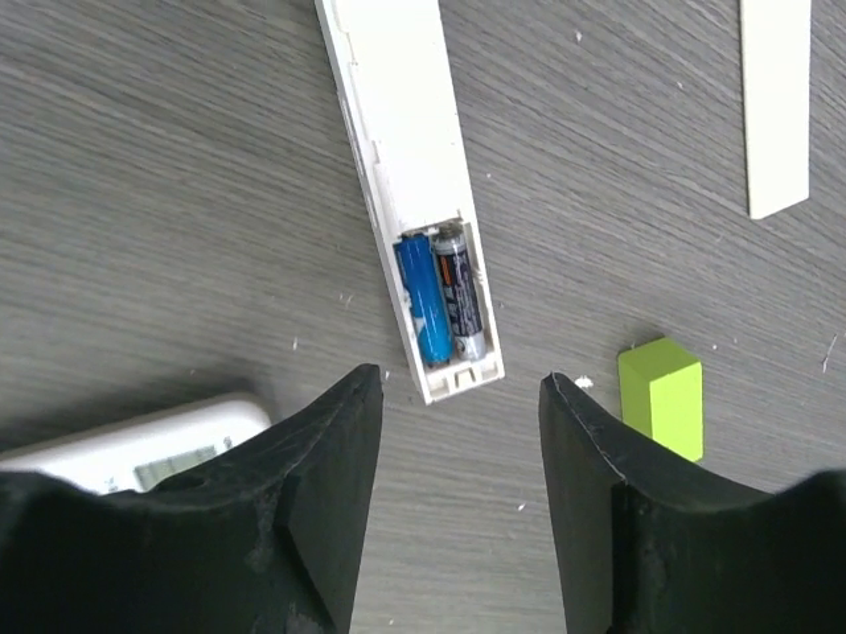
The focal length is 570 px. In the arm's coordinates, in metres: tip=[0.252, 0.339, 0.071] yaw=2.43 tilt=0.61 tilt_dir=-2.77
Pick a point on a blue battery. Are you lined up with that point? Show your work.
Blue battery: pixel (423, 297)
Spot straight below the gripper: (426, 335)
Gap right in the image ≈ 0.000 m
Gap up in the image ≈ 0.013 m
Image right, in the arm's axes = (cos(yaw), sin(yaw)) = (cos(2.43), sin(2.43)) = (-0.757, 0.653)
Image up, in the arm's axes = (-sin(yaw), cos(yaw)) = (-0.653, -0.757)
Move = gap right * image right + gap up * image up = 0.000 * (-0.757, 0.653) + 0.013 * (-0.653, -0.757) = (-0.008, -0.010) m
Target = tip + move = (0.252, 0.339) + (-0.008, -0.010) = (0.244, 0.329) m
Length of the move = sqrt((-0.008)^2 + (-0.010)^2) = 0.013 m
Lined up (within 0.02 m)? 0.013 < 0.02, so yes
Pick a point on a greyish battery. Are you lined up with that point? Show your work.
Greyish battery: pixel (459, 292)
Spot straight below the gripper: (426, 335)
Gap right in the image ≈ 0.011 m
Gap up in the image ≈ 0.013 m
Image right, in the arm's axes = (cos(yaw), sin(yaw)) = (cos(2.43), sin(2.43)) = (-0.757, 0.653)
Image up, in the arm's axes = (-sin(yaw), cos(yaw)) = (-0.653, -0.757)
Move = gap right * image right + gap up * image up = 0.011 * (-0.757, 0.653) + 0.013 * (-0.653, -0.757) = (-0.017, -0.003) m
Target = tip + move = (0.252, 0.339) + (-0.017, -0.003) = (0.235, 0.336) m
Length of the move = sqrt((-0.017)^2 + (-0.003)^2) = 0.017 m
Lined up (within 0.02 m)? 0.017 < 0.02, so yes
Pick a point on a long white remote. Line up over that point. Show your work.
Long white remote: pixel (401, 147)
Spot straight below the gripper: (426, 335)
Gap right in the image ≈ -0.006 m
Gap up in the image ≈ 0.058 m
Image right, in the arm's axes = (cos(yaw), sin(yaw)) = (cos(2.43), sin(2.43)) = (-0.757, 0.653)
Image up, in the arm's axes = (-sin(yaw), cos(yaw)) = (-0.653, -0.757)
Move = gap right * image right + gap up * image up = -0.006 * (-0.757, 0.653) + 0.058 * (-0.653, -0.757) = (-0.033, -0.048) m
Target = tip + move = (0.252, 0.339) + (-0.033, -0.048) = (0.219, 0.291) m
Length of the move = sqrt((-0.033)^2 + (-0.048)^2) = 0.058 m
Lined up to begin with (within 0.02 m)? 0.058 >= 0.02, so no
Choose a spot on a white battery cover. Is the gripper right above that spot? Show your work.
White battery cover: pixel (776, 107)
Spot straight below the gripper: (426, 335)
Gap right in the image ≈ 0.146 m
Gap up in the image ≈ 0.070 m
Image right, in the arm's axes = (cos(yaw), sin(yaw)) = (cos(2.43), sin(2.43)) = (-0.757, 0.653)
Image up, in the arm's axes = (-sin(yaw), cos(yaw)) = (-0.653, -0.757)
Move = gap right * image right + gap up * image up = 0.146 * (-0.757, 0.653) + 0.070 * (-0.653, -0.757) = (-0.156, 0.042) m
Target = tip + move = (0.252, 0.339) + (-0.156, 0.042) = (0.096, 0.381) m
Length of the move = sqrt((-0.156)^2 + 0.042^2) = 0.162 m
Lined up (within 0.02 m)? 0.162 >= 0.02, so no
